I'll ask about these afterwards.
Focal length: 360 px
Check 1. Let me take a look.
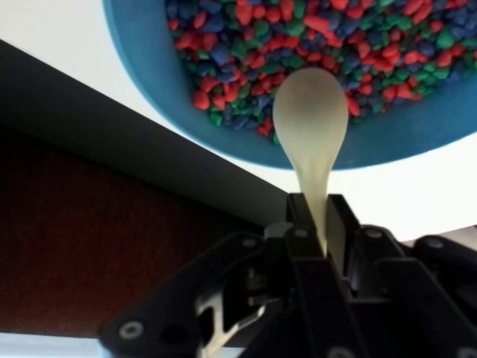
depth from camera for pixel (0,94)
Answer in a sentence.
Along the camera's viewing axis, pixel (0,94) is 23.5 inches out.

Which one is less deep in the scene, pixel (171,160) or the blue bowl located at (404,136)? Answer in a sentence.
Comparing how far pixel (171,160) and the blue bowl located at (404,136) are from the camera, the nearer is the blue bowl located at (404,136).

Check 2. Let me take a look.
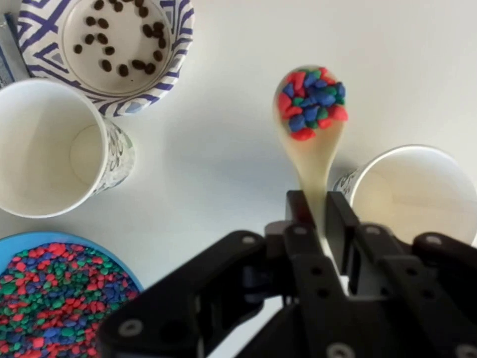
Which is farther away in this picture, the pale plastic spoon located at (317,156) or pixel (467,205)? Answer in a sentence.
As for the pale plastic spoon located at (317,156) and pixel (467,205), the farther away is pixel (467,205).

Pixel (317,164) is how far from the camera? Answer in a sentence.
The distance between the lens and pixel (317,164) is 6.5 inches.

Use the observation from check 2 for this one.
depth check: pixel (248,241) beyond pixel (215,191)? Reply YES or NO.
NO.

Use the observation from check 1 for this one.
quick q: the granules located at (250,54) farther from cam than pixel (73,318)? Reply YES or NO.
NO.

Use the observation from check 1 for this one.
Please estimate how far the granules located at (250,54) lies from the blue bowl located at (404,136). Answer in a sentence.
The distance separating the granules located at (250,54) and the blue bowl located at (404,136) is roughly 3.7 inches.

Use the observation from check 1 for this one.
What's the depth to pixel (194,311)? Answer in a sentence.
The camera's distance to pixel (194,311) comes out to 3.6 inches.

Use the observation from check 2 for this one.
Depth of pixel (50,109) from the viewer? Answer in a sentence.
The depth of pixel (50,109) is 10.8 inches.

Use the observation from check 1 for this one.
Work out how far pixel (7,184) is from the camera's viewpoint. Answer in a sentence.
Seen from the camera, pixel (7,184) lies at a depth of 26.7 inches.

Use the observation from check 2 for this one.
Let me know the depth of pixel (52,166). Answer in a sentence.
In camera coordinates, pixel (52,166) has a depth of 12.3 inches.

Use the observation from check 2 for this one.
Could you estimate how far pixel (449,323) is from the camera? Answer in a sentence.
Measured from the camera, pixel (449,323) is 3.0 inches away.

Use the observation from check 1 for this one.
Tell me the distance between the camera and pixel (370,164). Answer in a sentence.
Pixel (370,164) is at a depth of 7.9 inches.

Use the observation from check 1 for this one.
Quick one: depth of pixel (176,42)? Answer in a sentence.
The distance between the lens and pixel (176,42) is 6.2 inches.

